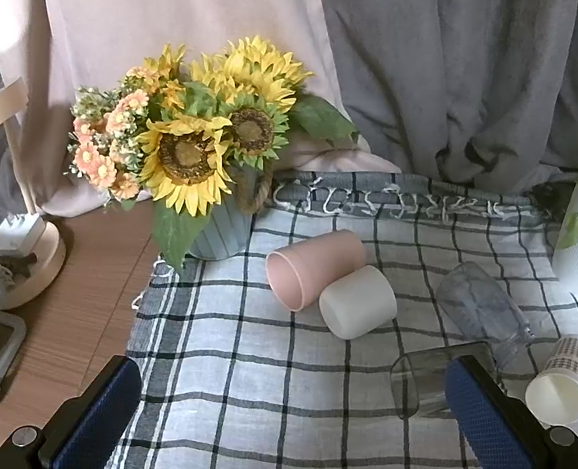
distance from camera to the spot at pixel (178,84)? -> 12.4 in
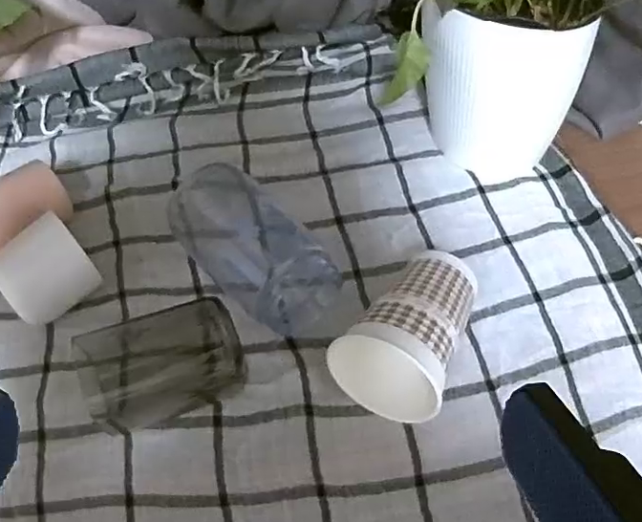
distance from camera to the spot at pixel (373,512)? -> 12.7 in
